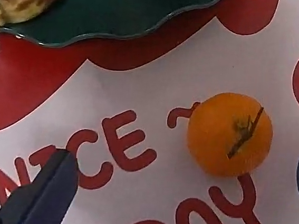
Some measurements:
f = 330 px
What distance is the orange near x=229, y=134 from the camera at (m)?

0.132 m

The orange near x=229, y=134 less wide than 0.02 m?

no

